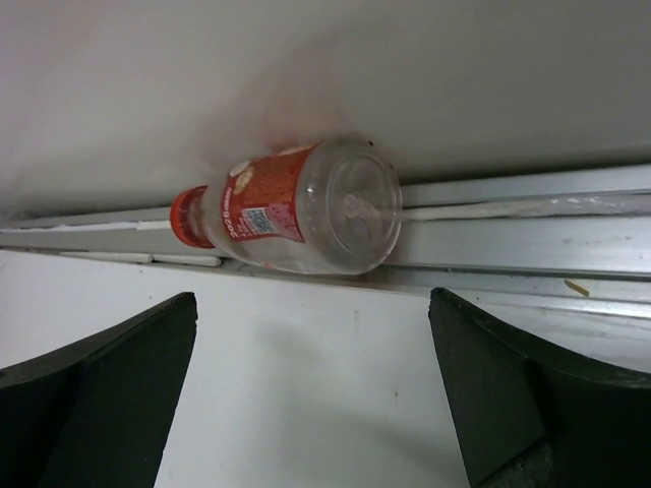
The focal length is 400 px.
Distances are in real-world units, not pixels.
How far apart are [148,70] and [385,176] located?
0.338 ft

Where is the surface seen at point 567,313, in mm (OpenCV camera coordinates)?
(75, 21, 126)

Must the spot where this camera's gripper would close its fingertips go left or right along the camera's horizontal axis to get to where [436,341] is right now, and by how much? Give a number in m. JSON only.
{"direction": "right", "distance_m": 0.044}

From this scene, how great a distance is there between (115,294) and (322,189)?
23.7 cm

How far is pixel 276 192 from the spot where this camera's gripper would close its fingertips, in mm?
43

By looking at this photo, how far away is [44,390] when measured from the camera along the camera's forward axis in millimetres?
69

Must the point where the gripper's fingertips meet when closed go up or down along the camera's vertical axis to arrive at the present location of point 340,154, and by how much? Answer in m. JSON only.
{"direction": "up", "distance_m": 0.055}

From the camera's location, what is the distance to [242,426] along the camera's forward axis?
0.193m

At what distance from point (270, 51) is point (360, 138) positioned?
55 mm

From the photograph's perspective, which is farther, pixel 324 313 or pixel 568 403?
pixel 324 313

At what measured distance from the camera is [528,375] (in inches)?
3.00

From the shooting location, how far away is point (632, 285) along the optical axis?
12.5 cm

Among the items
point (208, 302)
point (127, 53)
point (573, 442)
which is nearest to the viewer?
point (573, 442)

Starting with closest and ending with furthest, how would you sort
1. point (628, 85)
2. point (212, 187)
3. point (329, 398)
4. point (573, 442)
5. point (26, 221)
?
point (573, 442)
point (628, 85)
point (329, 398)
point (212, 187)
point (26, 221)

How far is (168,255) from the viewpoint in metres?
0.302

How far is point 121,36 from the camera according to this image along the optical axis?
0.448ft

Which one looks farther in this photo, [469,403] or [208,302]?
[208,302]

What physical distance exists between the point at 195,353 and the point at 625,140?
0.729 ft

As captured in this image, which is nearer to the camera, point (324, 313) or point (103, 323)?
point (324, 313)

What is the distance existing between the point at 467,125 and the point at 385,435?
0.117m

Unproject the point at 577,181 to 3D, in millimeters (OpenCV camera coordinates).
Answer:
(92, -24, 146)

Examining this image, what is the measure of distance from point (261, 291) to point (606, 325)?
0.150m

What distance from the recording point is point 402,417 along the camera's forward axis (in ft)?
0.481

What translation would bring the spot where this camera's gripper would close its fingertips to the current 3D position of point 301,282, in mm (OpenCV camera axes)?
(-8, -2, 49)

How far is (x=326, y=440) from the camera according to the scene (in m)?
0.163

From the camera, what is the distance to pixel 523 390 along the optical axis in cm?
7.8

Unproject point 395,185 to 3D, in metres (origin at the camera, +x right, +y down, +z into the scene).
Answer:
(0.030, -0.027, 0.176)
